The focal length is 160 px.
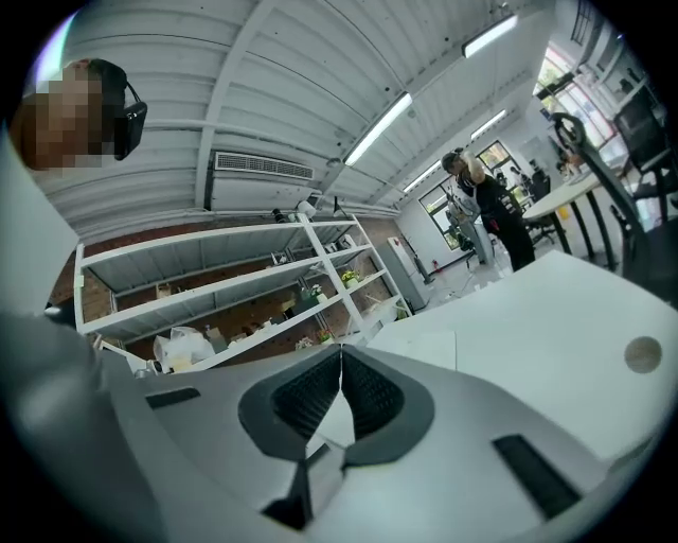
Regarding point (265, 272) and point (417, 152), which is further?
point (417, 152)

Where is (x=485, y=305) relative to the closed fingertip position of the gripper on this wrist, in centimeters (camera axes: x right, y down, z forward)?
(44.1, 6.3, 27.2)

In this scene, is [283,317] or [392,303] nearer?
[283,317]

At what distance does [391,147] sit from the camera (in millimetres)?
2586

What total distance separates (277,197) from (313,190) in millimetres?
568

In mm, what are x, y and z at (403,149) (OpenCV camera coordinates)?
(1272, -2433, 2733)

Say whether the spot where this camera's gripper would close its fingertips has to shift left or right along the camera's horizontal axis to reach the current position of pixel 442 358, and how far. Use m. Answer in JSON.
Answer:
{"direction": "right", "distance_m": 0.245}

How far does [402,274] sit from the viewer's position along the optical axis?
295.8 centimetres

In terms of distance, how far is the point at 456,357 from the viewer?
284 millimetres

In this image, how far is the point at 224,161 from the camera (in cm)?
119.9

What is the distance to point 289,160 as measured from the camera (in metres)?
1.951

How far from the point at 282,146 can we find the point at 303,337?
2364 millimetres

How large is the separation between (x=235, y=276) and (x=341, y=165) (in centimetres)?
221.2

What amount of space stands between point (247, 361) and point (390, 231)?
487.2cm

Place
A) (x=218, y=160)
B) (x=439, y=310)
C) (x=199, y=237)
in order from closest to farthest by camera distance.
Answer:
(x=439, y=310)
(x=199, y=237)
(x=218, y=160)

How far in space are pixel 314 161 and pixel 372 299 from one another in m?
2.453

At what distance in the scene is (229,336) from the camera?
1.292 meters

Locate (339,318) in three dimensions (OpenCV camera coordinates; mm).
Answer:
(-23, 716, 2174)

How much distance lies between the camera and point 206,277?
135.1cm

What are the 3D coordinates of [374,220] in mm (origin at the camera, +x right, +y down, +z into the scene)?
(1003, -1426, 4659)

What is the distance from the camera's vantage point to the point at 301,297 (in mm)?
1287

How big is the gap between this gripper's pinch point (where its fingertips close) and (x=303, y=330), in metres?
1.854

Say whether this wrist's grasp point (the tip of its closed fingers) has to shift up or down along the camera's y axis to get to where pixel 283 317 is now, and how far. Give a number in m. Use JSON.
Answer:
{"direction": "down", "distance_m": 0.334}

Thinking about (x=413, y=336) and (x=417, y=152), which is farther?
(x=417, y=152)

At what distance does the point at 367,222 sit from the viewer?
4319mm

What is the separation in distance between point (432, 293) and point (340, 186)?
10.083 ft

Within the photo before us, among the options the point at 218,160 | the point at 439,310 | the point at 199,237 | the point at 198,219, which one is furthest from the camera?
the point at 198,219
